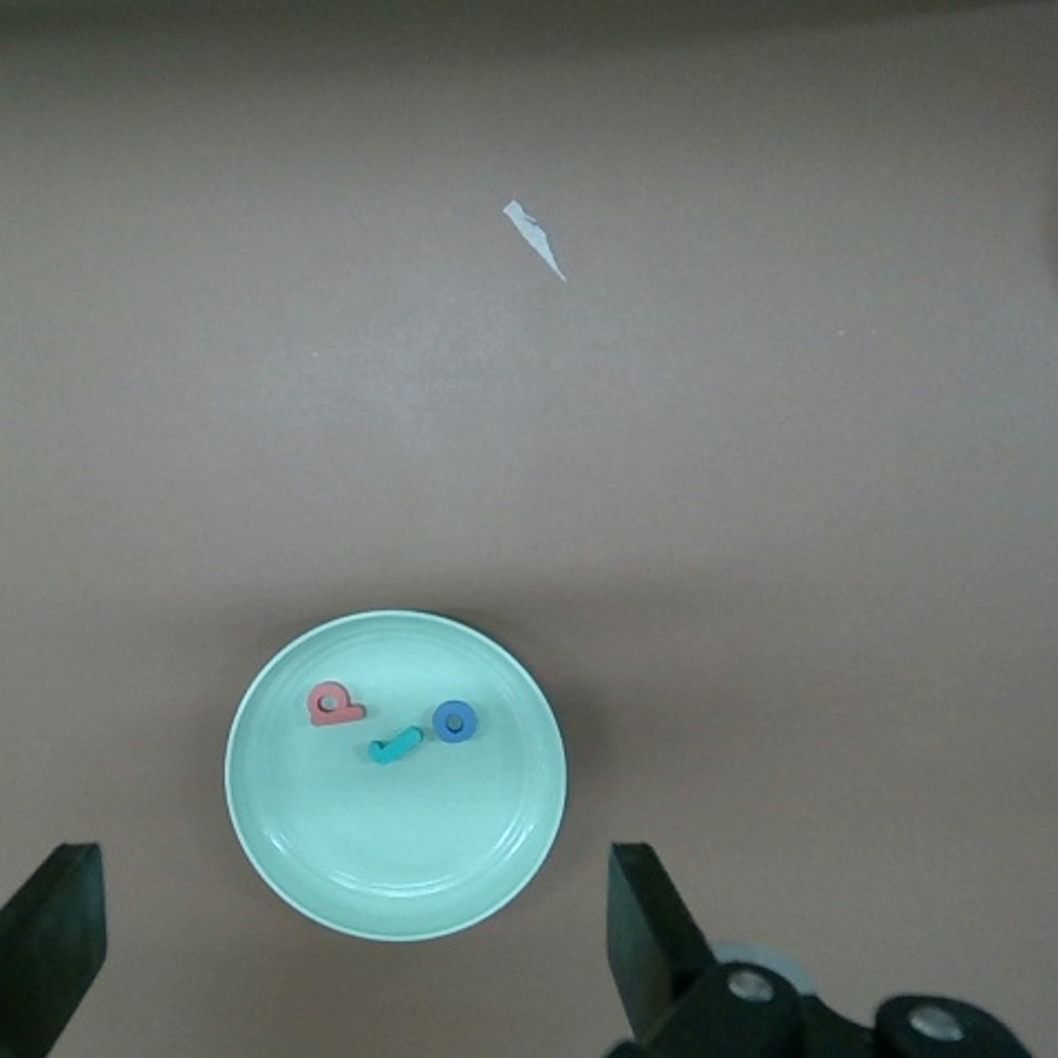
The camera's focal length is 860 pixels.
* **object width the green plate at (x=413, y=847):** 20 centimetres.
